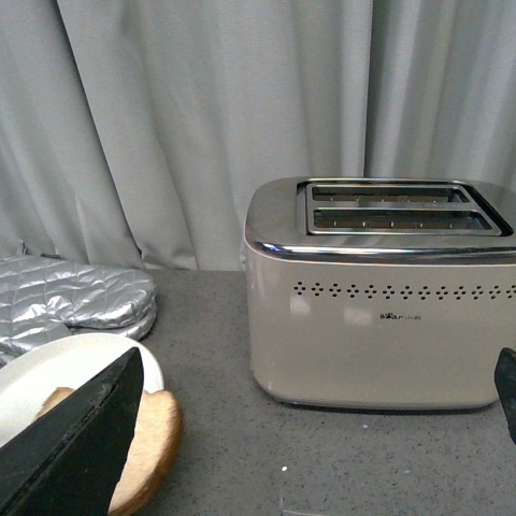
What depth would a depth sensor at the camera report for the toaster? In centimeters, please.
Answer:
32.0cm
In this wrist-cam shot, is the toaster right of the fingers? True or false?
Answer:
true
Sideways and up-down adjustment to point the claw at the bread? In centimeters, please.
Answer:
9.5cm to the left, 19.7cm down
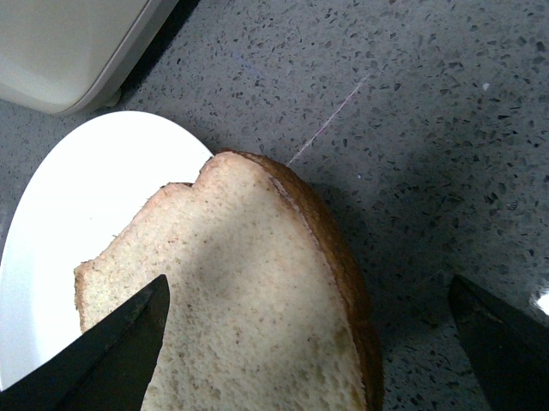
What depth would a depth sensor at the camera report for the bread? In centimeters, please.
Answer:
9.3cm
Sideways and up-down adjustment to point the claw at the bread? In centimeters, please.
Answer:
0.9cm to the left, 0.6cm down
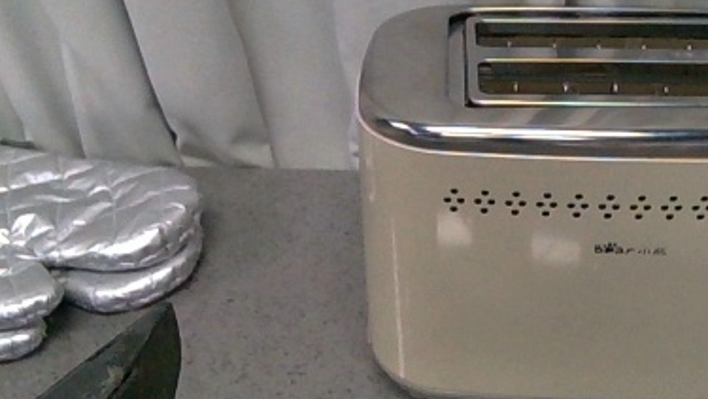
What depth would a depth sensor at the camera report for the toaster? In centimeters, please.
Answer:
32.1cm
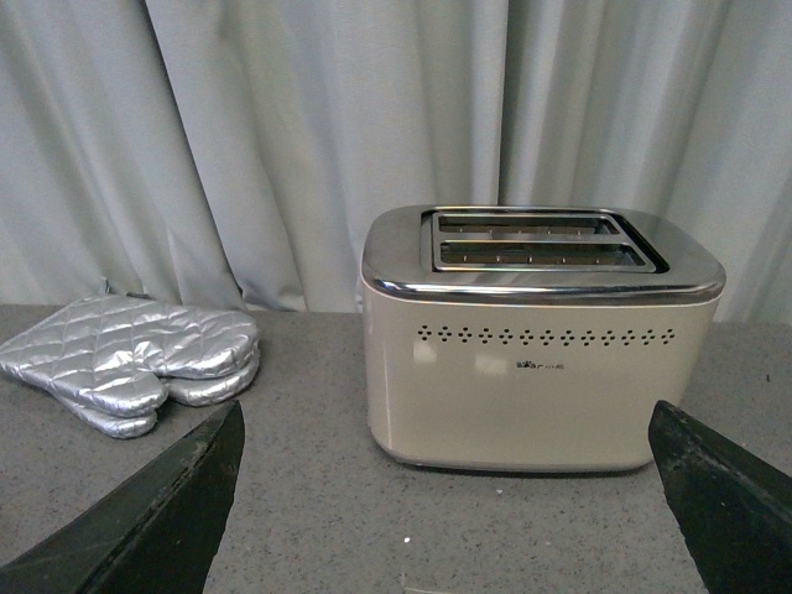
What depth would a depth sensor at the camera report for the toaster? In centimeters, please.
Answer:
31.9cm
